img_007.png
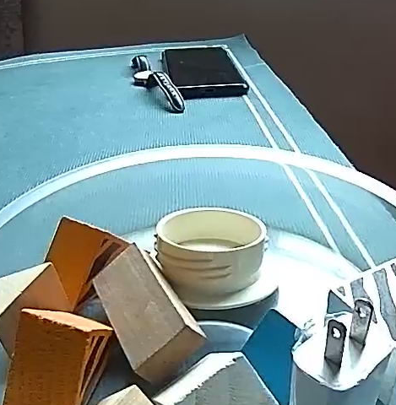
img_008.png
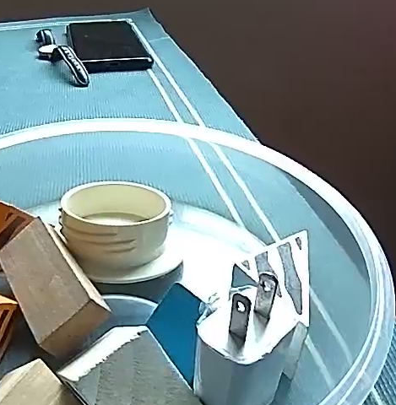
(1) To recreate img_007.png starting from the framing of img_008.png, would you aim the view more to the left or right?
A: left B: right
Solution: A
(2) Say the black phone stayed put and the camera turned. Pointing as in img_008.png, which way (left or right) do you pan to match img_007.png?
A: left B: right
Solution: A
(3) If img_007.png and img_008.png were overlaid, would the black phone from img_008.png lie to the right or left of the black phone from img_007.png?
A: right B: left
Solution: B
